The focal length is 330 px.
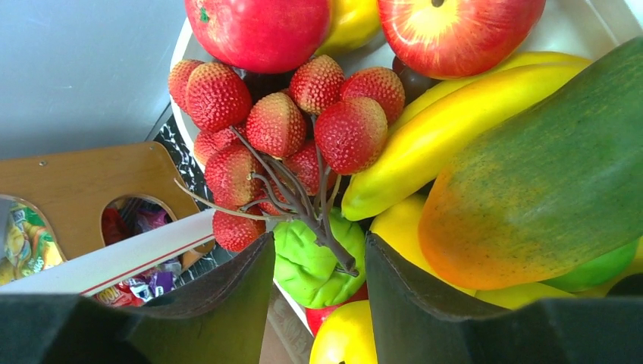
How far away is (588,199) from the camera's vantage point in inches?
4.22

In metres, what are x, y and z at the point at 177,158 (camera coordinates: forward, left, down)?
(0.495, 0.218, -0.041)

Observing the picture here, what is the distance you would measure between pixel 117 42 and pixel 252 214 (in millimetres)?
291

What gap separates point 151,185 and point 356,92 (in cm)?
38.8

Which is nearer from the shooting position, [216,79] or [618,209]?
[618,209]

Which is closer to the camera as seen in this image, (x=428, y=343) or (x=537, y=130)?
(x=428, y=343)

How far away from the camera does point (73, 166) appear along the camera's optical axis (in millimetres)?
405

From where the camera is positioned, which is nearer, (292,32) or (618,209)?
(618,209)

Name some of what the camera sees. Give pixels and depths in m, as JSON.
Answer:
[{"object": "big oval fruit", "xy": [545, 189], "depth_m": 0.112}, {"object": "smooth curved yellow banana", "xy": [469, 114], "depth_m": 0.155}, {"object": "white tub", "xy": [591, 23], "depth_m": 0.158}, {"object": "knobbly lime-green fruit", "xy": [311, 262], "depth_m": 0.197}, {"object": "stiff brown paper bag", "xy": [83, 178], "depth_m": 0.407}]

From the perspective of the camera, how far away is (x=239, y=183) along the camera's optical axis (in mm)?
201

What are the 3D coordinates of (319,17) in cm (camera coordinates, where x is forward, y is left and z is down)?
(17.7, 0.1, -9.1)

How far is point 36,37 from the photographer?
0.999 feet

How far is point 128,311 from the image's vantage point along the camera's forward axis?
0.042 metres

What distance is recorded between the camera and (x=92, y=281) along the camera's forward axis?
0.198 m

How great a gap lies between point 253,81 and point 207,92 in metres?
0.037

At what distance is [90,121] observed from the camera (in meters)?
0.451

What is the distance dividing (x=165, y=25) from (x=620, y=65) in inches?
16.04

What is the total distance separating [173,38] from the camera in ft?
1.295
